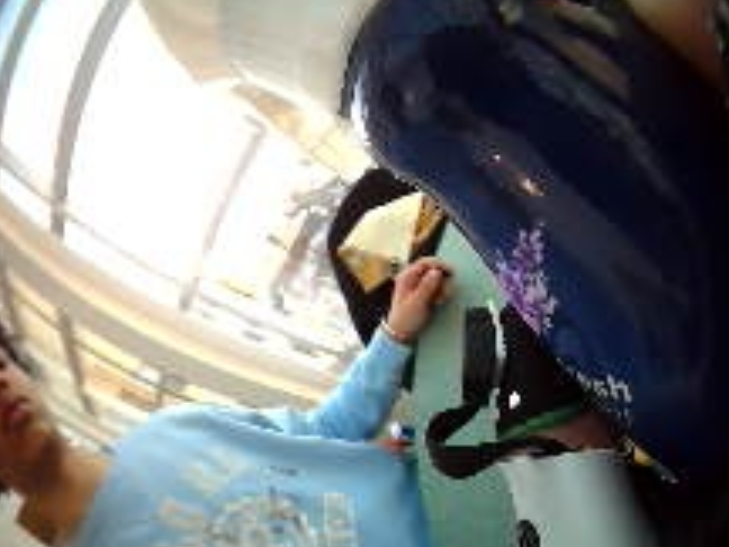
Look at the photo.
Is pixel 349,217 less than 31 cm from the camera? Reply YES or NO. NO.
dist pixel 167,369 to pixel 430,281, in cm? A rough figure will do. The distance is about 156 cm.
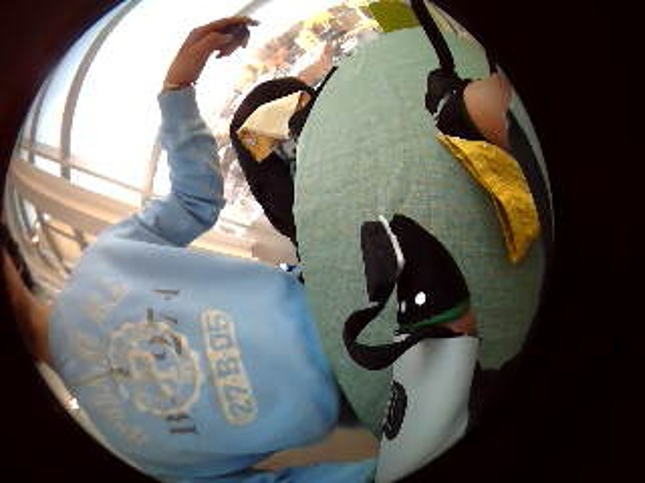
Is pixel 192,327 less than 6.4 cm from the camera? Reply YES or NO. NO.
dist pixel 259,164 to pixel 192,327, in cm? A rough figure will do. The distance is about 55 cm.
